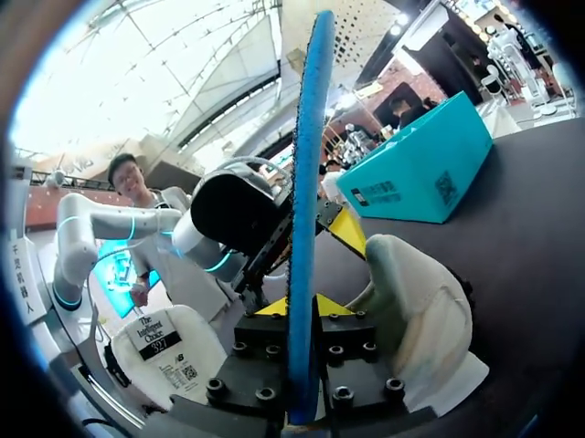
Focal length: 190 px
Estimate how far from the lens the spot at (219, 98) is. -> 14.2 feet
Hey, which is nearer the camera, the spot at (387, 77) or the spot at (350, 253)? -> the spot at (350, 253)
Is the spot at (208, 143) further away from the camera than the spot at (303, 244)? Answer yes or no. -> yes
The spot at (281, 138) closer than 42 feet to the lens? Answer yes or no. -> yes
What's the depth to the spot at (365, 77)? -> 15.3 feet
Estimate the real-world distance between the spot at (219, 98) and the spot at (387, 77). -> 17.2 feet
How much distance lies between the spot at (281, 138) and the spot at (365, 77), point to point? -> 12.5 feet
